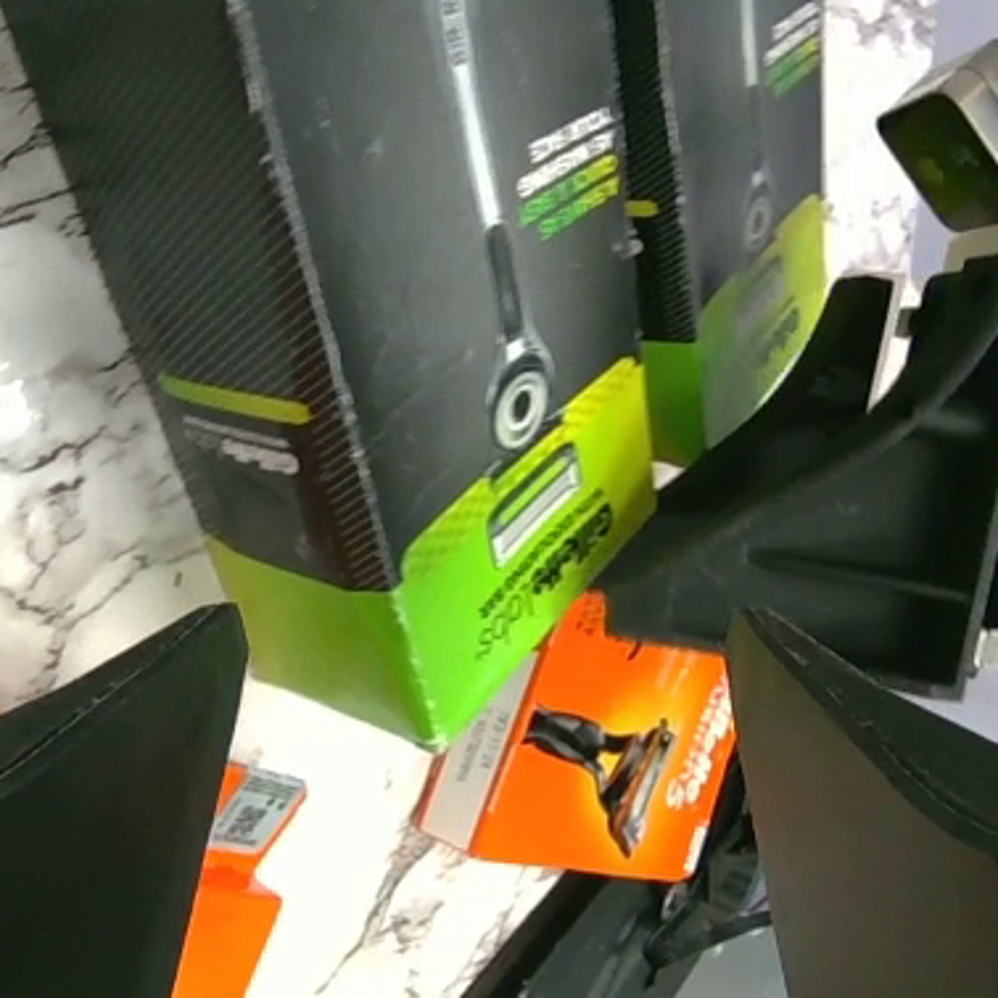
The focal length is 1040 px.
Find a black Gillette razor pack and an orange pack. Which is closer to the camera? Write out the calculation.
Black Gillette razor pack: pixel (323, 77), depth ≈ 15.1 cm
Orange pack: pixel (592, 766), depth ≈ 34.8 cm
Compare the depths: 15.1 < 34.8
Closer: black Gillette razor pack
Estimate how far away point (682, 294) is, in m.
0.262
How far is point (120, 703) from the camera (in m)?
0.106
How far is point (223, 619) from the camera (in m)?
0.142
